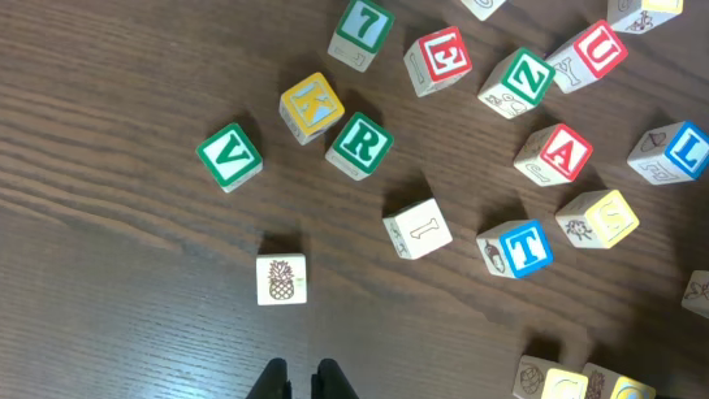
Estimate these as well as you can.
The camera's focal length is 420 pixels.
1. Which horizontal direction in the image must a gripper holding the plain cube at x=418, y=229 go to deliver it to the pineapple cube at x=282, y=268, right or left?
left
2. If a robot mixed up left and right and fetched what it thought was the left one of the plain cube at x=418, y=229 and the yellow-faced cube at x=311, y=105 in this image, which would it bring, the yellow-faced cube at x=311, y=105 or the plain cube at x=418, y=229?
the plain cube
